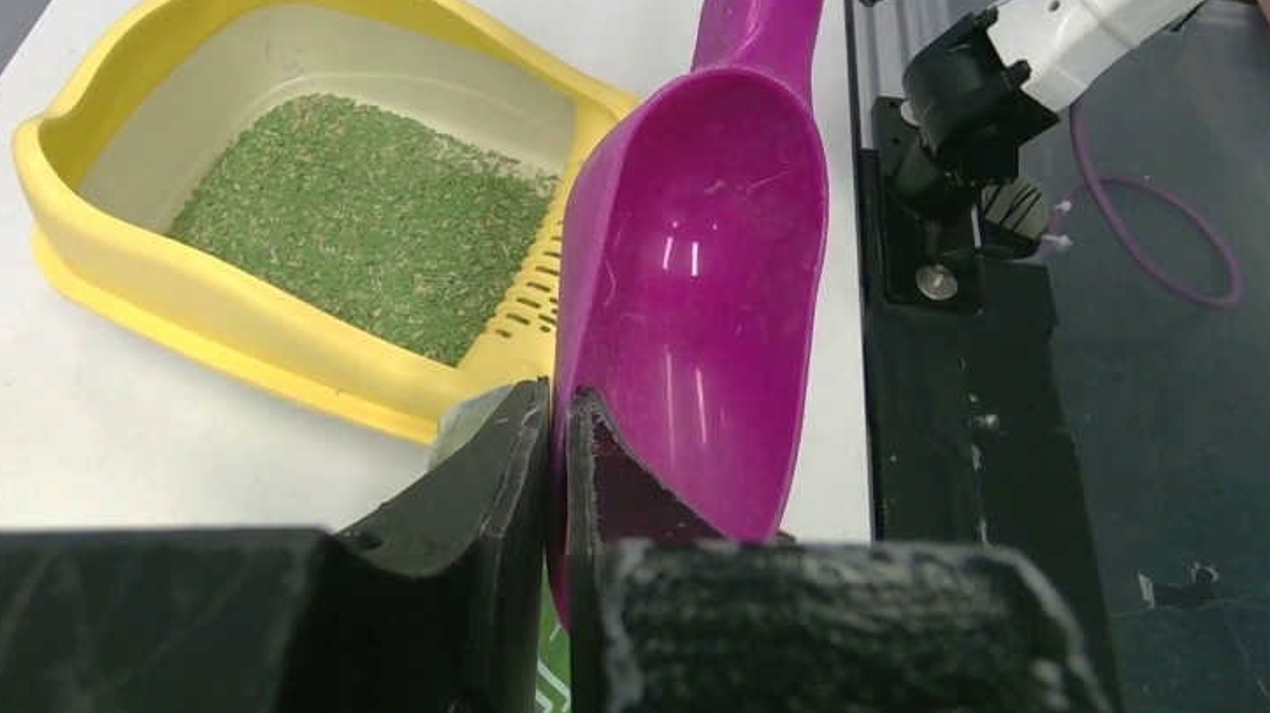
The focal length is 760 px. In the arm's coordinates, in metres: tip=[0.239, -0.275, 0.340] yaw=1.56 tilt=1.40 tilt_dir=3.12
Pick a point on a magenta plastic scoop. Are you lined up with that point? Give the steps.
Magenta plastic scoop: at (694, 222)
Spot straight below the gripper: (563, 394)
Error right in the image ≈ 0.031 m
Error up in the image ≈ 0.053 m
Image right, in the arm's axes = (cos(yaw), sin(yaw)) = (cos(1.56), sin(1.56)) = (0.011, 1.000)
Image up, in the arm's axes = (-sin(yaw), cos(yaw)) = (-1.000, 0.011)
Move = error right × image right + error up × image up = 0.031 × (0.011, 1.000) + 0.053 × (-1.000, 0.011) = (-0.053, 0.032) m
New position = tip + move = (0.239, -0.275) + (-0.053, 0.032) = (0.186, -0.243) m
Distance to move = √((-0.053)² + 0.032²) = 0.062 m
Lined up (within 0.02 m)? 0.062 ≥ 0.02, so no
